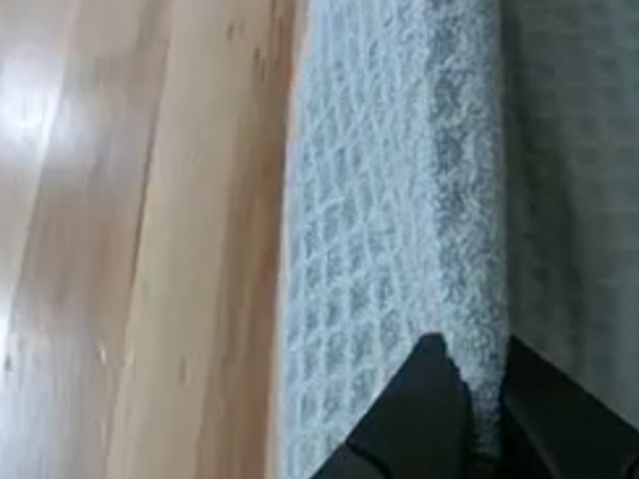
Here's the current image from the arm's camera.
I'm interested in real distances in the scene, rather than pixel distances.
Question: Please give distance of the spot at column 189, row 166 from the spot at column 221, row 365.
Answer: approximately 0.056 m

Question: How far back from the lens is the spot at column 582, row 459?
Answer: approximately 0.070 m

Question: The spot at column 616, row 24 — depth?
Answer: approximately 0.164 m

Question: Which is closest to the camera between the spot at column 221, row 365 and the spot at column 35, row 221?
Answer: the spot at column 221, row 365

